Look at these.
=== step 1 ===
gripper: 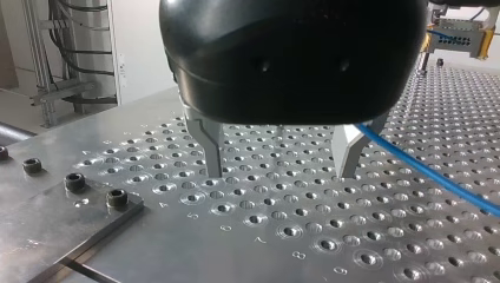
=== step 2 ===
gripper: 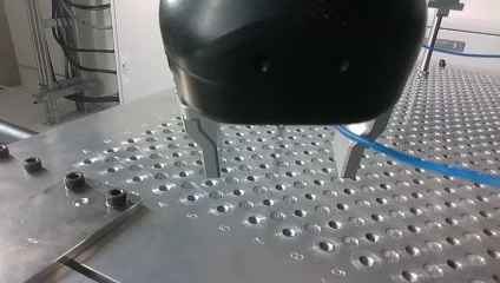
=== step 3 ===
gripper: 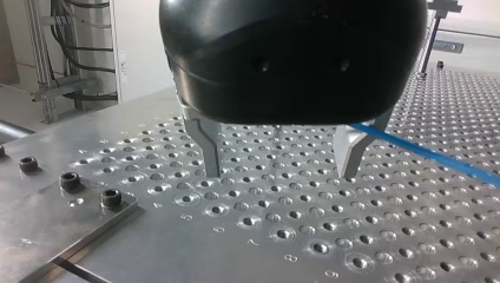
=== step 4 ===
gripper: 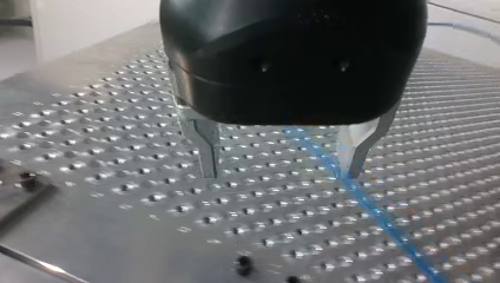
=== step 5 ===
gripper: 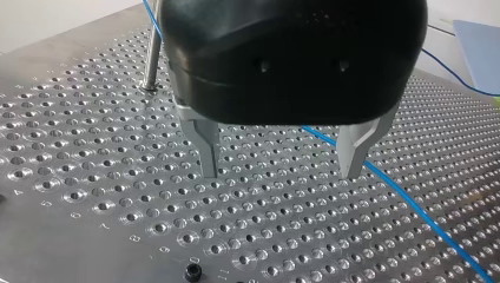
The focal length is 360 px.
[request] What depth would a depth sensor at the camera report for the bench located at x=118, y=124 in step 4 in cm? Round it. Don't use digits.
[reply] thirty centimetres
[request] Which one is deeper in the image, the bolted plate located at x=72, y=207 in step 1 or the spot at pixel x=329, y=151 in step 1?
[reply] the spot at pixel x=329, y=151 in step 1
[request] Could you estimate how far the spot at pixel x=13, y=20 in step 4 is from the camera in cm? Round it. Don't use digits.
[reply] one hundred seventy-eight centimetres
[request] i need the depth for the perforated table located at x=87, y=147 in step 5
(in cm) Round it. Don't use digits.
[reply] twenty-eight centimetres
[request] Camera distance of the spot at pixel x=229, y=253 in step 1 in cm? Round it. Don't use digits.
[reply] seventeen centimetres
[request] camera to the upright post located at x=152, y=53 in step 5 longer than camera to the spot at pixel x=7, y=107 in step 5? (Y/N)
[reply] Y
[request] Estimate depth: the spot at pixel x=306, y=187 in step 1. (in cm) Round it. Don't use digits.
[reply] twenty-three centimetres
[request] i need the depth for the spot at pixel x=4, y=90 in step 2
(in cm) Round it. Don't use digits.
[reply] two hundred twenty-eight centimetres
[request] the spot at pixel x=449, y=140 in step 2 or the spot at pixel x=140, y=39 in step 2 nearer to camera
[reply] the spot at pixel x=449, y=140 in step 2
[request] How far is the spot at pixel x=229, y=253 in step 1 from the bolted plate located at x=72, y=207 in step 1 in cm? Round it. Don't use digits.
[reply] nine centimetres
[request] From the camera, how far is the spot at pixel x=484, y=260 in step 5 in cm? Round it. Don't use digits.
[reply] thirty-one centimetres
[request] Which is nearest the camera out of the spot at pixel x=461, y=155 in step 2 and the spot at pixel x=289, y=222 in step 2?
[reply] the spot at pixel x=289, y=222 in step 2
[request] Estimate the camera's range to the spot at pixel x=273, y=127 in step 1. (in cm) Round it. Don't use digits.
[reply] thirty-two centimetres
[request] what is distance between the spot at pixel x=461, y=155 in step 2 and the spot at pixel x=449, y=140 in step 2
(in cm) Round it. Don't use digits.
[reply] three centimetres
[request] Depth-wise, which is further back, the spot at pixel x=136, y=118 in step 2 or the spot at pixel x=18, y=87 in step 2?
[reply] the spot at pixel x=18, y=87 in step 2
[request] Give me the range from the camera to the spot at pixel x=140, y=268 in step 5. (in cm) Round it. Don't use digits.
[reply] twenty-one centimetres
